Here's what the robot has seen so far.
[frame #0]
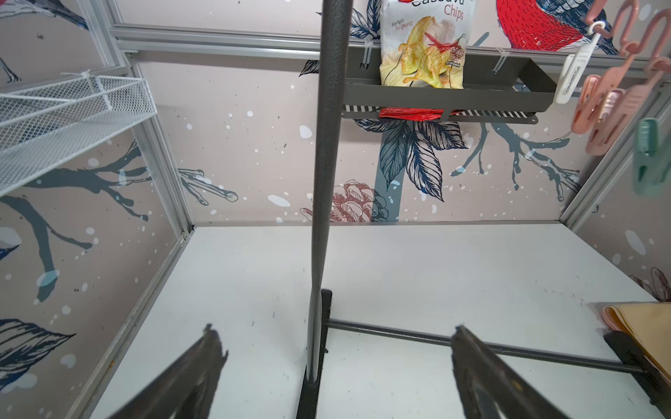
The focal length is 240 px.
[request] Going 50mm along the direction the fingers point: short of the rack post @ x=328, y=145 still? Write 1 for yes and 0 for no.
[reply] 1
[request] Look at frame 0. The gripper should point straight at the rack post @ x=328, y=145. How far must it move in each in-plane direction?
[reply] Left by 3mm; up by 51mm.
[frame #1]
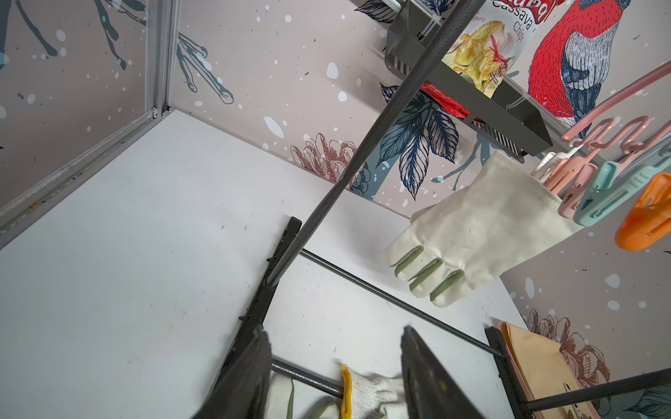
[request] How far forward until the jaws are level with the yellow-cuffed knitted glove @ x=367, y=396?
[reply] Around 123mm.
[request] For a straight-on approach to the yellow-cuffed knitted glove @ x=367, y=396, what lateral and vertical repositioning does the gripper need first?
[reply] Right by 48mm; down by 292mm.
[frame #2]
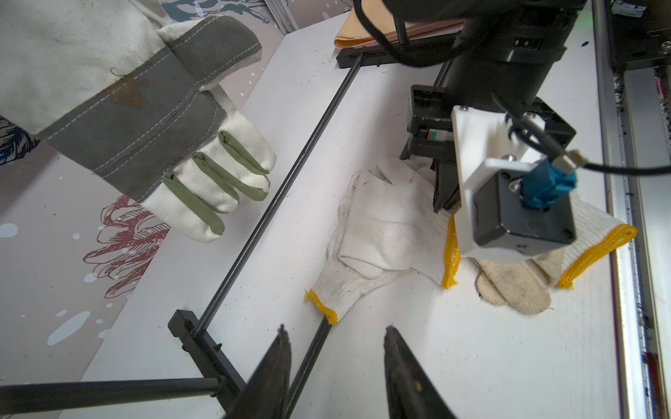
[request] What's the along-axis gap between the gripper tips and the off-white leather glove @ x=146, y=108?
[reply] Around 156mm.
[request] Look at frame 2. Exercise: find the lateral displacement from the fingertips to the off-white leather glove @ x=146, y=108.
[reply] Left by 164mm.
